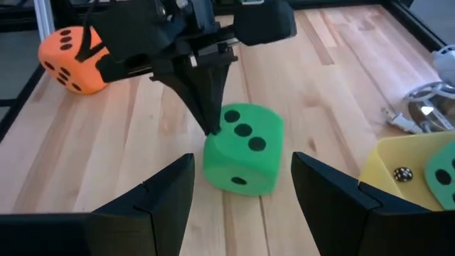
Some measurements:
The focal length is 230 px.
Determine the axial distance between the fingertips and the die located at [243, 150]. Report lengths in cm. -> Roughly 11 cm ahead of the tips.
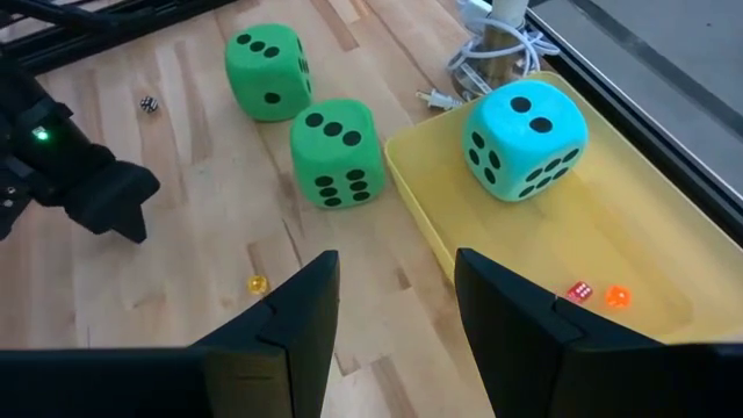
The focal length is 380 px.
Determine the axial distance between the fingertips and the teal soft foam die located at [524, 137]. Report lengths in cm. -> Roughly 22 cm ahead of the tips.
